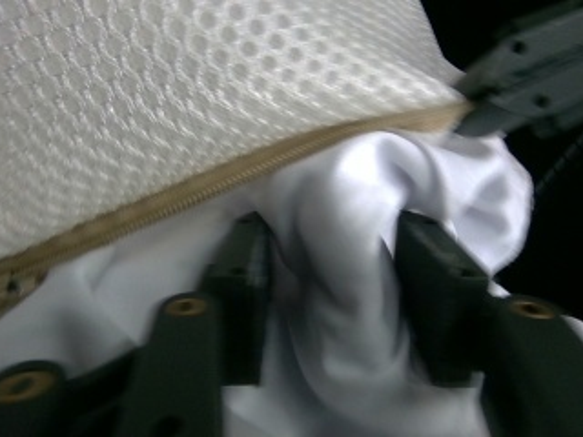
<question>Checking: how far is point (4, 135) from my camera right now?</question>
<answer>Around 11.6 centimetres</answer>
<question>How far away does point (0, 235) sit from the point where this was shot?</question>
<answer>Around 10.2 centimetres</answer>
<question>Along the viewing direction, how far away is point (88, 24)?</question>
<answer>Around 11.5 centimetres</answer>
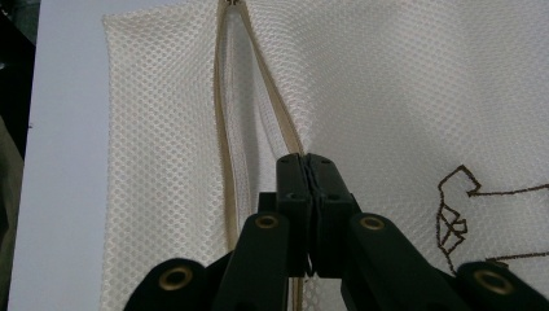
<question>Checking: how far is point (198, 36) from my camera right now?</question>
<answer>Around 17.6 centimetres</answer>
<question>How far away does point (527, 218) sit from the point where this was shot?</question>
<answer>Around 14.1 centimetres</answer>
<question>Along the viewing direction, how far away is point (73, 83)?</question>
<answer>Around 19.5 centimetres</answer>
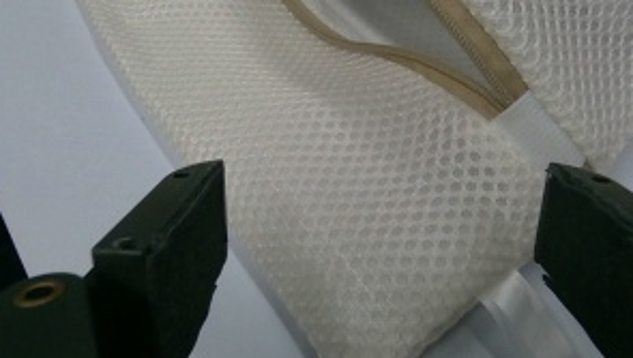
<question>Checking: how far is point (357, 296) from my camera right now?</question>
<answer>Around 11.5 centimetres</answer>
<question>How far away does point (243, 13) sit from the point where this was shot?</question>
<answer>Around 17.8 centimetres</answer>
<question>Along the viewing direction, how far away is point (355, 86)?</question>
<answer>Around 14.6 centimetres</answer>
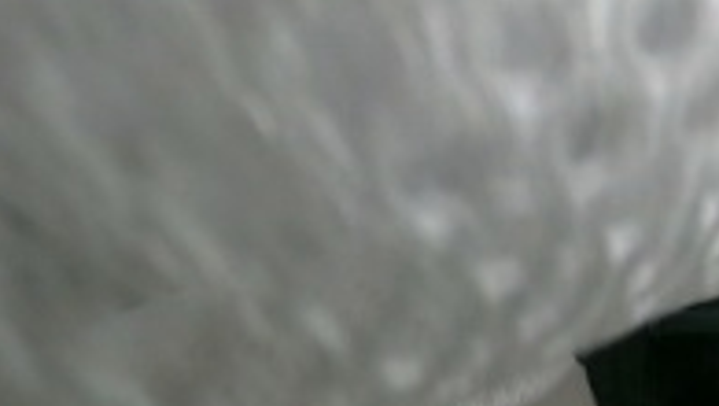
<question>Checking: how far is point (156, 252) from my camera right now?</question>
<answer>Around 5.3 centimetres</answer>
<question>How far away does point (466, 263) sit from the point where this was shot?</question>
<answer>Around 6.2 centimetres</answer>
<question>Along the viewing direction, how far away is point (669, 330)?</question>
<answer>Around 7.3 centimetres</answer>
